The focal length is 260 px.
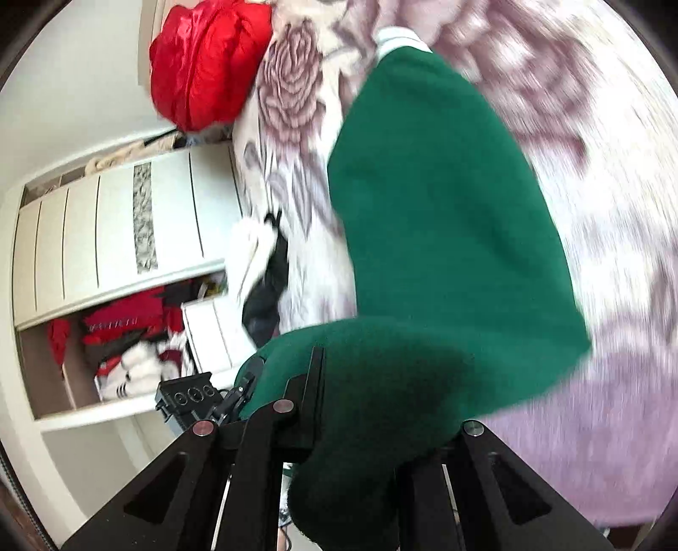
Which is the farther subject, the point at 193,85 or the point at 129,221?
the point at 129,221

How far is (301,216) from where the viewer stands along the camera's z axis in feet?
2.163

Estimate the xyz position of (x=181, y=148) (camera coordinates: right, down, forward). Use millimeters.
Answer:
(-1260, -1127, 1605)

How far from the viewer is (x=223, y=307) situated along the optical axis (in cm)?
154.3

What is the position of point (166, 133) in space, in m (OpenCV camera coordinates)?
(-1.298, -1.173, 1.401)

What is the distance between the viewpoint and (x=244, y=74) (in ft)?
2.288

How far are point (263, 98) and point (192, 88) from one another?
32.5 cm

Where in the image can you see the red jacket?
(204, 59)

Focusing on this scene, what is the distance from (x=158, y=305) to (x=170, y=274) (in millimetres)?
222

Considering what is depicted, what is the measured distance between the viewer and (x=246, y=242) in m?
0.921

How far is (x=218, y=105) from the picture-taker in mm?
775

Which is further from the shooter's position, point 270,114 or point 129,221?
point 129,221

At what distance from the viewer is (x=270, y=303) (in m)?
1.031

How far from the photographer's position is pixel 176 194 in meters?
1.526

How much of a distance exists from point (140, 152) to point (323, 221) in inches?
77.44

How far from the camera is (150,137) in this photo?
4.396 feet

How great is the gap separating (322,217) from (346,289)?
17.1 cm

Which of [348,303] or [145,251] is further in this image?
[145,251]
